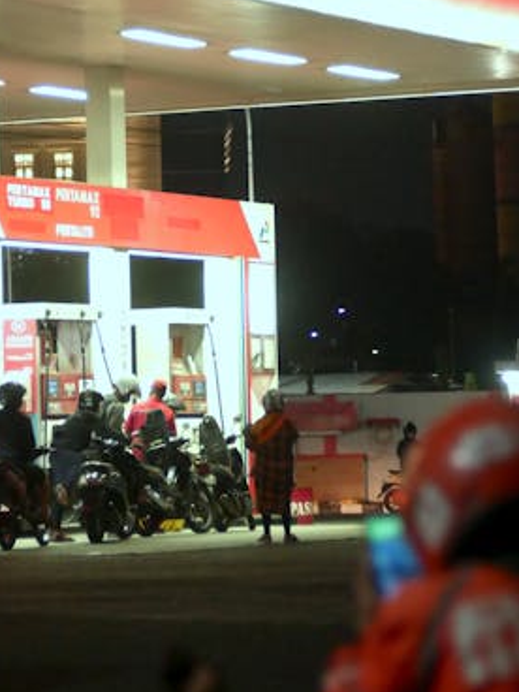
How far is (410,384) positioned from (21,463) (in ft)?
107

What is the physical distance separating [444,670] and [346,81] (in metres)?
29.1

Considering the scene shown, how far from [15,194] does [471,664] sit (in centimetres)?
2281

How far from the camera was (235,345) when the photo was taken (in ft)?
101

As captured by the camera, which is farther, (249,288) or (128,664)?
(249,288)

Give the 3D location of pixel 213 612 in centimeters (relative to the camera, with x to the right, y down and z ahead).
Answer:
(-29, 169, 1575)

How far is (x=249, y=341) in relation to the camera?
30.9 metres

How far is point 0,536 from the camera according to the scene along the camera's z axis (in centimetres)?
2412

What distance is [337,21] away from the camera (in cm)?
2667

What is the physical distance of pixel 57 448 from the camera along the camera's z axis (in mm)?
25635

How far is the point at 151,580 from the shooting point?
19109 millimetres

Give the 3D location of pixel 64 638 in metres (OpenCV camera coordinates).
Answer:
(-1.12, 1.68, 14.18)

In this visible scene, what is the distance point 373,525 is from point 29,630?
1105 cm

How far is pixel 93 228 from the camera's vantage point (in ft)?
89.1

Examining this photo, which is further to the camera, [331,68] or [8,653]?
[331,68]

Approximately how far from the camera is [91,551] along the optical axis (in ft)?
76.8

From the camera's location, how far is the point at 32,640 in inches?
554

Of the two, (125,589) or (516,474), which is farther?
(125,589)

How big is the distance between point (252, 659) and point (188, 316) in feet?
57.7

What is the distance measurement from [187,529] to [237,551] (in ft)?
16.2

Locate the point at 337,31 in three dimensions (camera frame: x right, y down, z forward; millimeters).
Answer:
(866, -3494, 27389)

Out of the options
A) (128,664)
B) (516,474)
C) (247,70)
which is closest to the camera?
(516,474)

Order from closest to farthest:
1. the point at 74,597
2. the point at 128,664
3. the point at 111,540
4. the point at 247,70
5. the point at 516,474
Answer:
the point at 516,474 → the point at 128,664 → the point at 74,597 → the point at 111,540 → the point at 247,70
